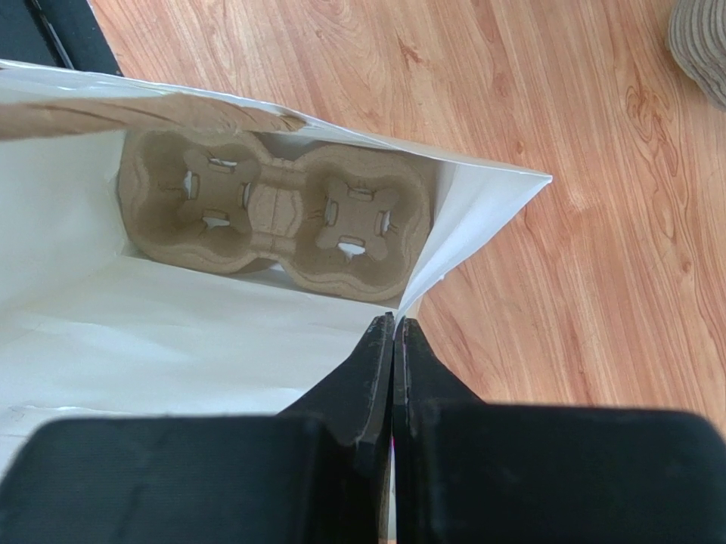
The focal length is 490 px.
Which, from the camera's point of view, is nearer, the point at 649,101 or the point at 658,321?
the point at 649,101

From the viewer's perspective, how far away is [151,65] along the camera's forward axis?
367mm

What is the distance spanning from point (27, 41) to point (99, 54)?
0.153ft

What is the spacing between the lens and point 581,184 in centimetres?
38.7

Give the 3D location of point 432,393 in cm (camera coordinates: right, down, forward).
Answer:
(1.2, 2.2, 8.6)

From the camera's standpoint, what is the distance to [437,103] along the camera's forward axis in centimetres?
37.3

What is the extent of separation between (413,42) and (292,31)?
90mm

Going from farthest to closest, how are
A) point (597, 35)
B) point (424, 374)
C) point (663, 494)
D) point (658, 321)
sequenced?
1. point (658, 321)
2. point (597, 35)
3. point (424, 374)
4. point (663, 494)

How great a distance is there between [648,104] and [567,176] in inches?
3.29

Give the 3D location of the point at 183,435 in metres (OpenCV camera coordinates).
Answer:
(-0.012, 0.011, 0.034)

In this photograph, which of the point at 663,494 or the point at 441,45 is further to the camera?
the point at 441,45

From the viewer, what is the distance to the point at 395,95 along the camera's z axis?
37.1 cm

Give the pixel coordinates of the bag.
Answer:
(144, 341)

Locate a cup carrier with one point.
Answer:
[273, 215]

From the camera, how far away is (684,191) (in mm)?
388

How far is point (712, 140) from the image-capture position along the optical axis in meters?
0.377

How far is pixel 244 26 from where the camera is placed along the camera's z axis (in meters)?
0.360

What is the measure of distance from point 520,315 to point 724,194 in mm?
198

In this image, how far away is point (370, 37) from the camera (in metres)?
0.362
